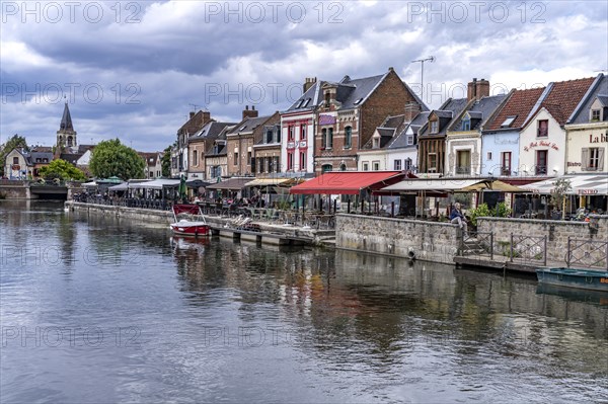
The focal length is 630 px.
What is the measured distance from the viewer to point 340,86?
56.4m

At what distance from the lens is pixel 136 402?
516 inches

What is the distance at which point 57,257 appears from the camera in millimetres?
34594

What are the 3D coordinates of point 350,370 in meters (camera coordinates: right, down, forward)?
(1.11, 4.05, 15.09)

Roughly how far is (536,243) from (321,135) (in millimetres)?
31423

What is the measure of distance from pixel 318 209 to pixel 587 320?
3302 cm

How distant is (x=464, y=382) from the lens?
47.2ft

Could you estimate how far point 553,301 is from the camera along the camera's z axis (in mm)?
22750

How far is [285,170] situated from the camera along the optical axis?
61.7 meters

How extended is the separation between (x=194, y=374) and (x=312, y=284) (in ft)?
40.0

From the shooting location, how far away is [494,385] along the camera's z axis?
46.4 ft

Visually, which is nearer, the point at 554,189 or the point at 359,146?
the point at 554,189

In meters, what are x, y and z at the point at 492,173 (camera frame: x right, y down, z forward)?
(12.71, -1.91, 42.12)

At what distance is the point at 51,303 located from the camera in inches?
880

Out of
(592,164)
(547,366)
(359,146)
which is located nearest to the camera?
(547,366)

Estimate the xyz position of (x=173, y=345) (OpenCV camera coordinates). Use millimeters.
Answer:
(-3517, 3886, 16922)

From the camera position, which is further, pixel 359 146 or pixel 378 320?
pixel 359 146

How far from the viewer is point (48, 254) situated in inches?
1407

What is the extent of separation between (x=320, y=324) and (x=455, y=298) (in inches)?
256

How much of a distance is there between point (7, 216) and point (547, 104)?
56951 mm

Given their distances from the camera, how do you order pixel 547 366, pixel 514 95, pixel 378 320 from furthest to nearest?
pixel 514 95, pixel 378 320, pixel 547 366

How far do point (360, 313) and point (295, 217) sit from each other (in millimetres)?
23703
